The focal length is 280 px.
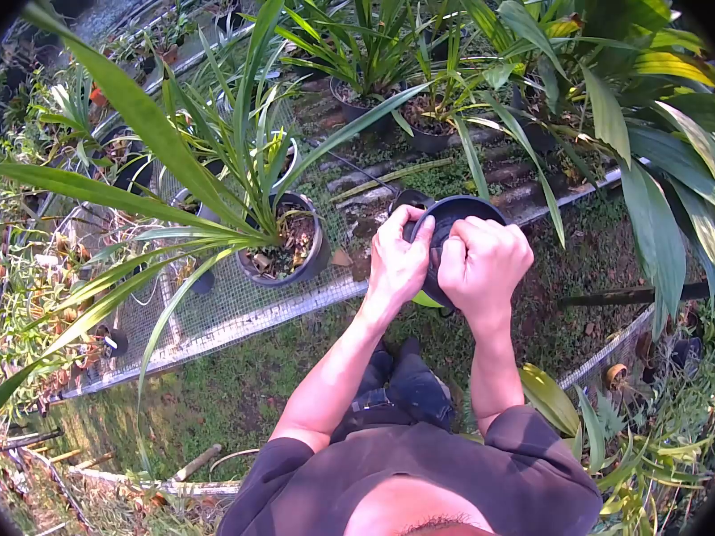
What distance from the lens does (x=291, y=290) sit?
0.757 m

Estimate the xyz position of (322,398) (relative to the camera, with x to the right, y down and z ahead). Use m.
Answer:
(-0.048, 0.179, 0.347)

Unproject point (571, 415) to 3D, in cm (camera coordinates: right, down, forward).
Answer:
(54.3, 36.4, 45.6)

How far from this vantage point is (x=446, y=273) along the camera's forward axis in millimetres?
248

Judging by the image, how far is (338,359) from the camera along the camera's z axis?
0.341 meters

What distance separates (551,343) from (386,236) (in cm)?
149.9

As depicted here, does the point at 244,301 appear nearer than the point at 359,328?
No

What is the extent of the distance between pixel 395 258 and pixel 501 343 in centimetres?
16.3

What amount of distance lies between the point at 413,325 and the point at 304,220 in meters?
0.914

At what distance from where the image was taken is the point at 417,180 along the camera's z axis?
2.384 ft

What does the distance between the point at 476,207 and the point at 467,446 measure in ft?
0.990

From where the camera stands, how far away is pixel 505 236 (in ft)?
0.769

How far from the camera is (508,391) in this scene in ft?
1.029

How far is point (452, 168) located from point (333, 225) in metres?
0.383

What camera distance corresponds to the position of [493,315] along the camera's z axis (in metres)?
0.262

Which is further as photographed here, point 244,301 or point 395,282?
point 244,301

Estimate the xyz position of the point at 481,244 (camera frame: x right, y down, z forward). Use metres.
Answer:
(0.114, -0.022, 0.234)

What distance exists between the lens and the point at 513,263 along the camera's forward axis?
0.780 feet

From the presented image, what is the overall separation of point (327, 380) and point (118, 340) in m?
0.924

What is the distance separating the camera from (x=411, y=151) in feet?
2.465
